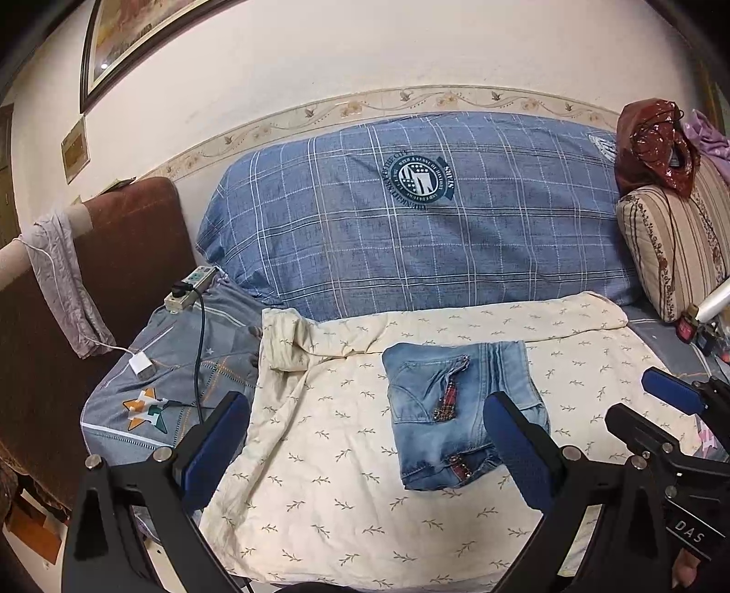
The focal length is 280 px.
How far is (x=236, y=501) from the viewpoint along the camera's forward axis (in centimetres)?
28.1

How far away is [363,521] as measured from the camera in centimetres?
26.4

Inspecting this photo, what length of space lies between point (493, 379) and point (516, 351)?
6.3 centimetres

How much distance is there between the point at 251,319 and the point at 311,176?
1.171 feet

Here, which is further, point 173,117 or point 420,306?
point 173,117

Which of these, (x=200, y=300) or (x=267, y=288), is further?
(x=267, y=288)

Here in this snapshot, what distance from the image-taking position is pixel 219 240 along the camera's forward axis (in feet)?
2.266

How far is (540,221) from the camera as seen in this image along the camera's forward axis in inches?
21.79

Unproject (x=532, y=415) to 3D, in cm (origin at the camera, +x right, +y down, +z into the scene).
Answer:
(20.0, 13.9, 27.1)

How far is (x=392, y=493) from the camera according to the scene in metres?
0.293

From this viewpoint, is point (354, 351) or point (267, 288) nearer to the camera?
point (354, 351)

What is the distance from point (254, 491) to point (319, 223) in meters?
0.547

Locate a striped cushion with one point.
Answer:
(678, 246)

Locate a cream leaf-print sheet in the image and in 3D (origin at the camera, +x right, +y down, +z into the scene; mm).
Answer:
(348,466), at (-23, 234, 336)

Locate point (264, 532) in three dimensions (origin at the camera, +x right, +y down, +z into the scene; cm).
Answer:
(-13.3, 30.6, 25.4)

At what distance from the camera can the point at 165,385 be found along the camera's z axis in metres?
0.368

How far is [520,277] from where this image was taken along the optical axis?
57.9 cm

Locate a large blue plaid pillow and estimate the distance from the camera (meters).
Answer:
[421, 214], 0.591 meters

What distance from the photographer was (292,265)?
25.22 inches

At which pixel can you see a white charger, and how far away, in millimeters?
[142,365], 378 millimeters

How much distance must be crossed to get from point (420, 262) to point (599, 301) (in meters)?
0.448

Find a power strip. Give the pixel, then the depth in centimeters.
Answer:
[199, 277], 64.8 centimeters
